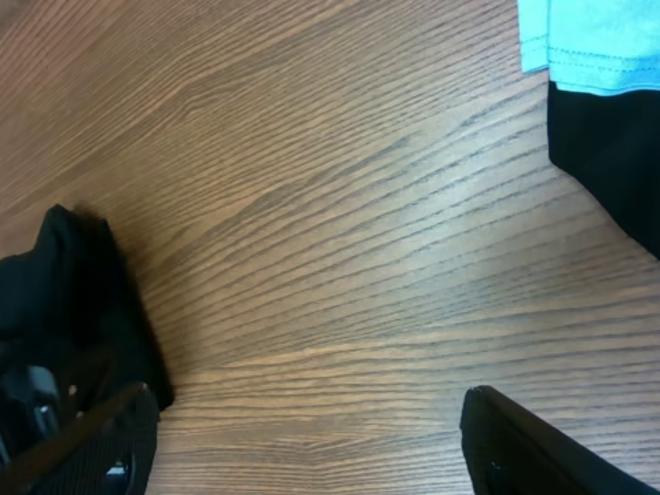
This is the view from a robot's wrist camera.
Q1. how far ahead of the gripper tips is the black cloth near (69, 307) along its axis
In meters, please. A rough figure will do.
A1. 0.26

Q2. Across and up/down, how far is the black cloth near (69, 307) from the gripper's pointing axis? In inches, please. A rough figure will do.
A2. left 8 and down 5

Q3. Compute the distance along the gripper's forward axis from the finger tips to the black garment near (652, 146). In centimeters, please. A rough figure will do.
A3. 14

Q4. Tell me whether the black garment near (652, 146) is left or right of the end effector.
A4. right

